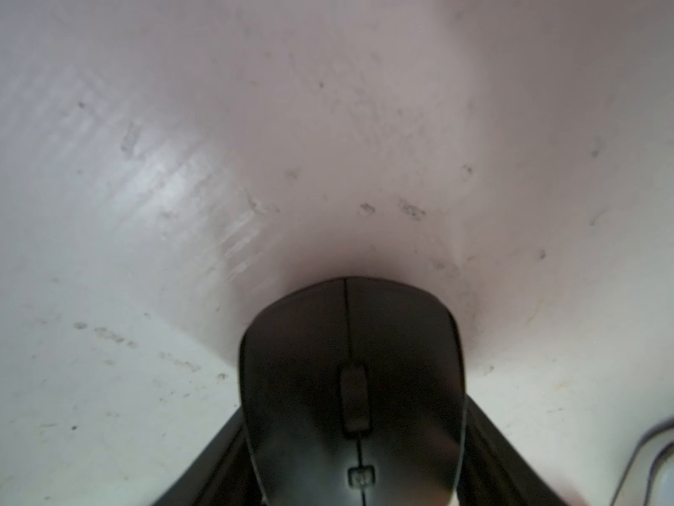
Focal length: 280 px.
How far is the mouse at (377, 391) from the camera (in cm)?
7.3
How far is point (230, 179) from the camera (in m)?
0.064
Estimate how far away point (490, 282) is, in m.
0.087
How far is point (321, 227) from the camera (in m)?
0.072
